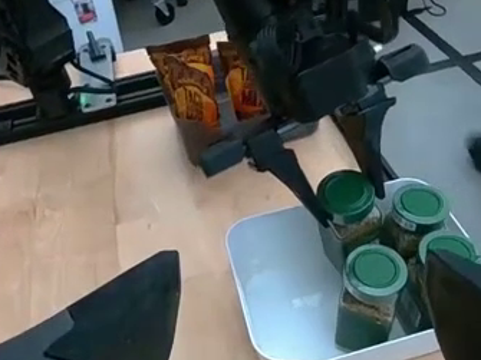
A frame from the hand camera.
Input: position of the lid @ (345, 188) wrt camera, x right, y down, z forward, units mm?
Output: (71, -2, 364)
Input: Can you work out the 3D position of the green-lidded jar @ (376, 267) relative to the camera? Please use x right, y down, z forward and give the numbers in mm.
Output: (88, 55, 335)
